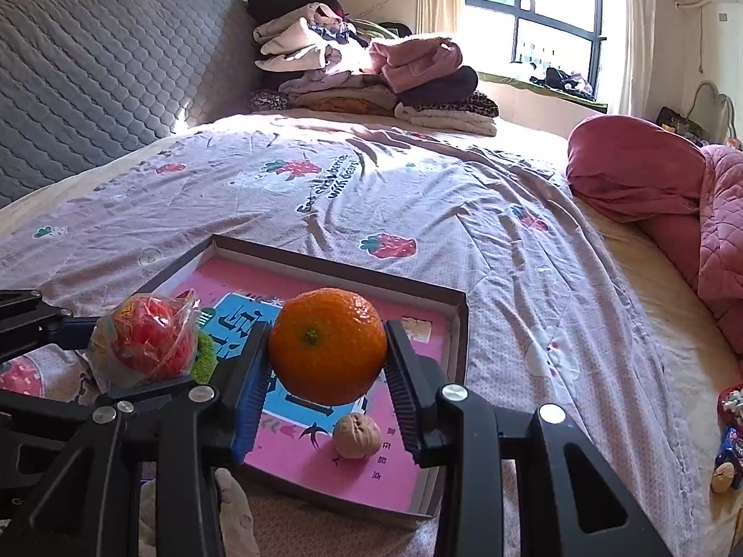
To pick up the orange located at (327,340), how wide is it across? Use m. About 0.037 m across.
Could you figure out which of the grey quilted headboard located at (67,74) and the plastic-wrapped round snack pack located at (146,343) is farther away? the grey quilted headboard
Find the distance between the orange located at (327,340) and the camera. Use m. It's roughly 0.098 m from the lens.
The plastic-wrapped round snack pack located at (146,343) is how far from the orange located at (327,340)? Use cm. I get 8.6 cm.
